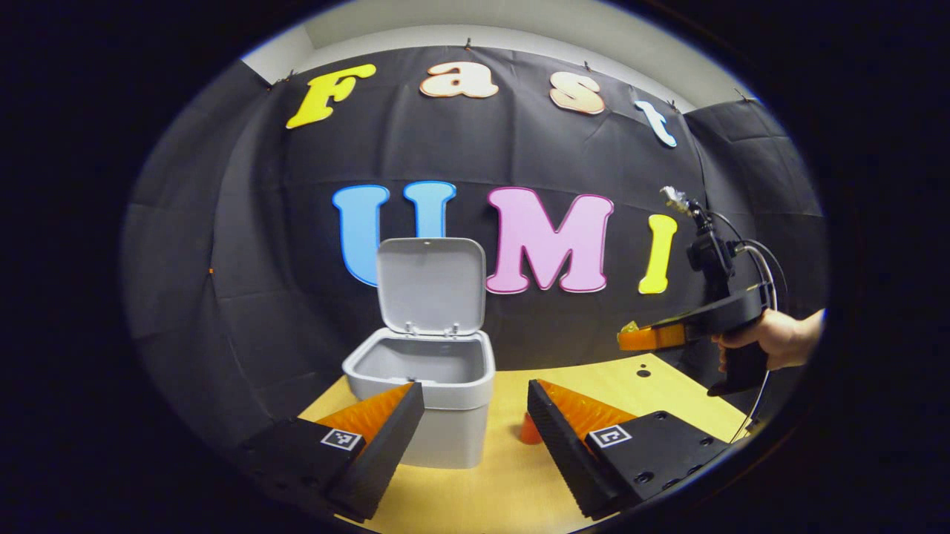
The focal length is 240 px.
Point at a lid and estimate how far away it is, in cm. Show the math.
Location: (430, 268)
Edges: (378, 286), (484, 286)
Size in pixels = 484 - 378 = 106 px
Actual size ≈ 20.3 cm
Depth = focal length * actual size / size in pixels = 240 * 20.3 / 106 = 46.0 cm
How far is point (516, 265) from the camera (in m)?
0.619
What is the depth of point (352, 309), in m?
0.638
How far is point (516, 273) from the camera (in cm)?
62.5
